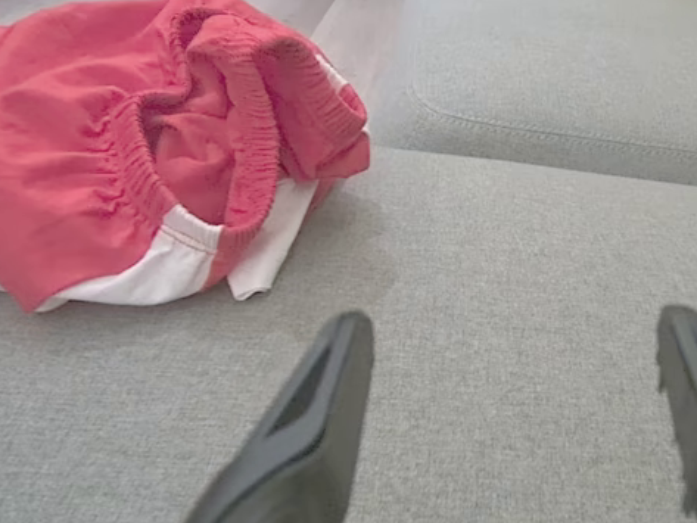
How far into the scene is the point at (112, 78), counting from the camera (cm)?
34.5 cm.
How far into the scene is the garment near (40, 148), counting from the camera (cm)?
31.0 cm.
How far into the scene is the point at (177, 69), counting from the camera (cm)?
34.4 cm.
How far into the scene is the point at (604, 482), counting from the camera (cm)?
23.1 cm.
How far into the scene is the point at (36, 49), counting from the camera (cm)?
35.5 cm.
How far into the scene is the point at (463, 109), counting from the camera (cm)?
64.0 cm.
